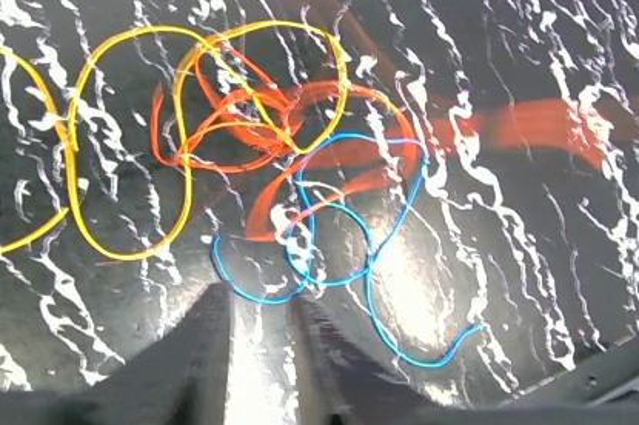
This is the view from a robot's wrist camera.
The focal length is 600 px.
how far in front of the tool tip is the red-orange knot at (x=240, y=123), along the approach
(in centimeters) Format: JSON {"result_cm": 25.6}
Test item: indicate whether the red-orange knot at (x=240, y=123) is located left or right of the gripper. Format: JSON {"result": "left"}
